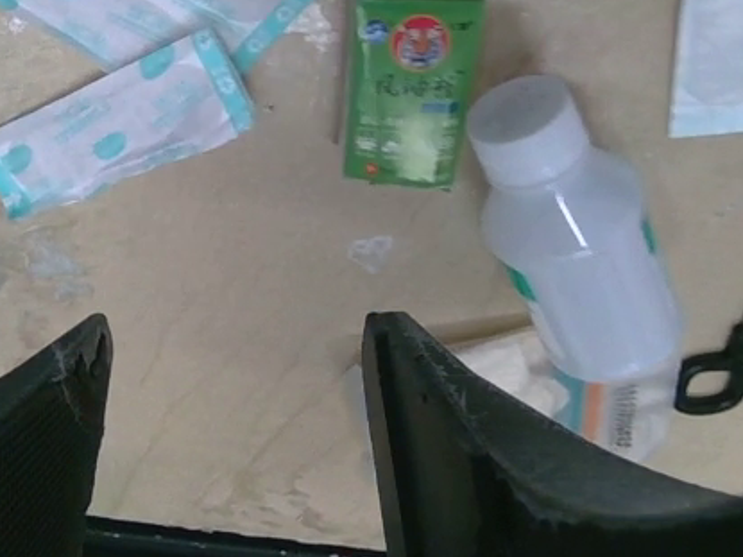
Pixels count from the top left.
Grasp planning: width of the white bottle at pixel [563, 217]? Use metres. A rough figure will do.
It's about 0.04 metres across.

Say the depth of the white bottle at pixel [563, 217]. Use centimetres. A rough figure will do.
Approximately 21 centimetres.

